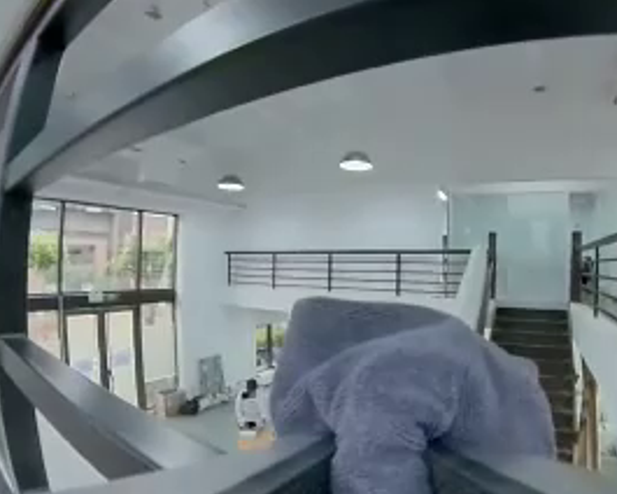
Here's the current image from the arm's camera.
Operator: Point (117,301) is further than point (613,161) by how much?
Robot: 2.70 meters
Operator: Point (215,394) is further than point (417,257) by how much?
Robot: 1.65 meters
Operator: Point (143,231) is further than point (71,182) by how much?
Robot: 1.76 meters
Operator: What is the depth value of point (178,380)?
Robot: 7.94 meters
Operator: What is the direct line distance between point (117,301) and point (178,380)?
Robot: 2.33 meters
